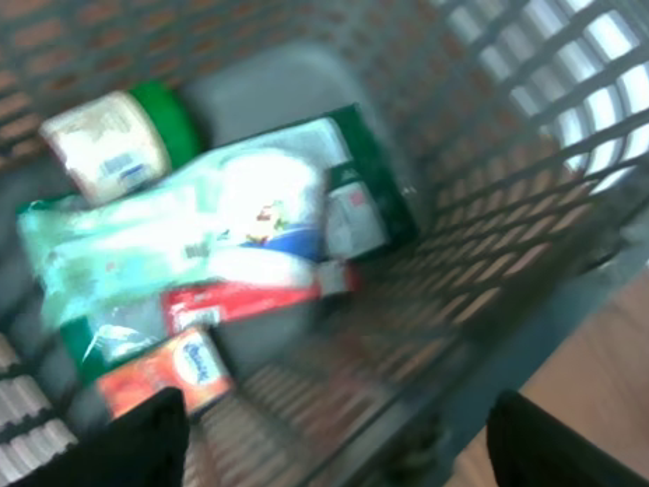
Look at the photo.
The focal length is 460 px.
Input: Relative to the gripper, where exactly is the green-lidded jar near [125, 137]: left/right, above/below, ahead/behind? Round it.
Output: left: 14 centimeters, then up: 1 centimeter, then forward: 24 centimeters
